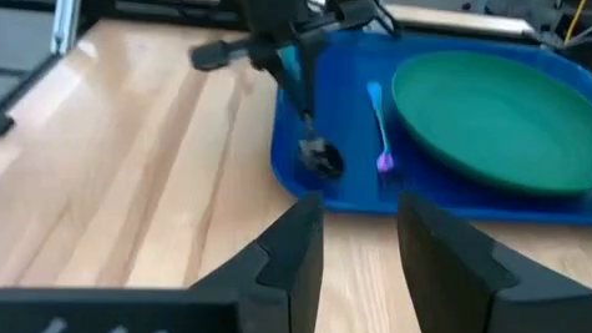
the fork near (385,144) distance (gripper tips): 318 millimetres
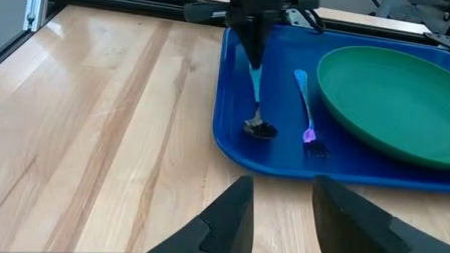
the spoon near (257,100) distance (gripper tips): 292 millimetres
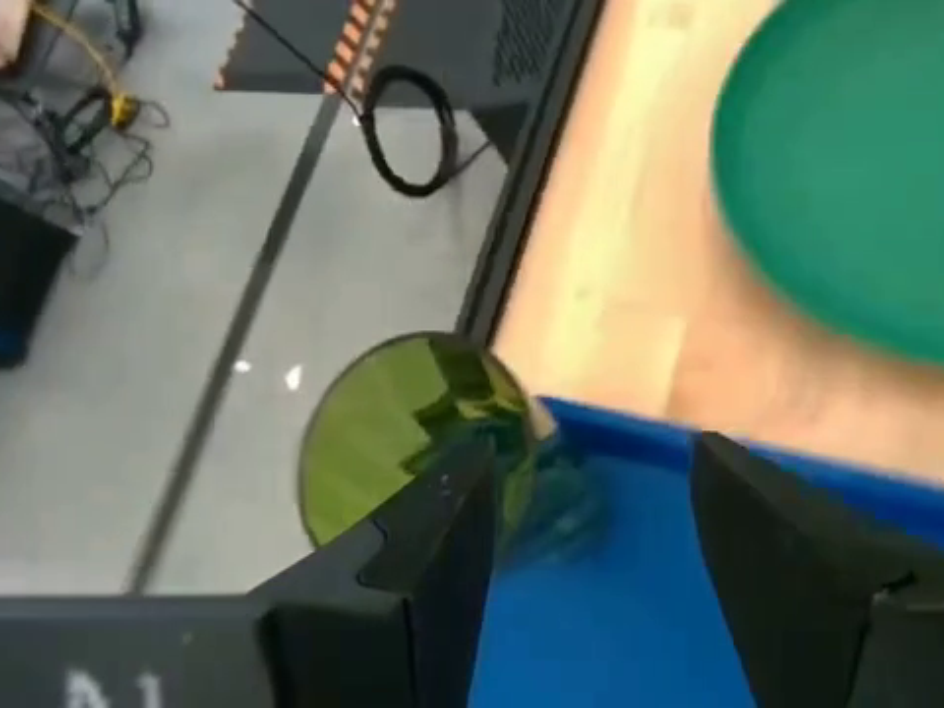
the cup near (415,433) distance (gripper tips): 120 millimetres
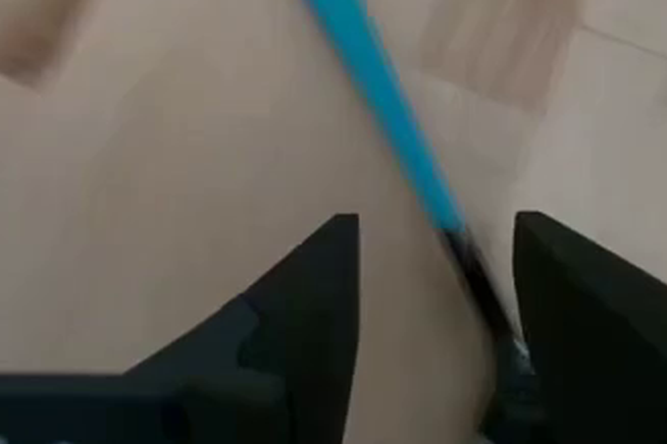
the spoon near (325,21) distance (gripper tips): 48 millimetres
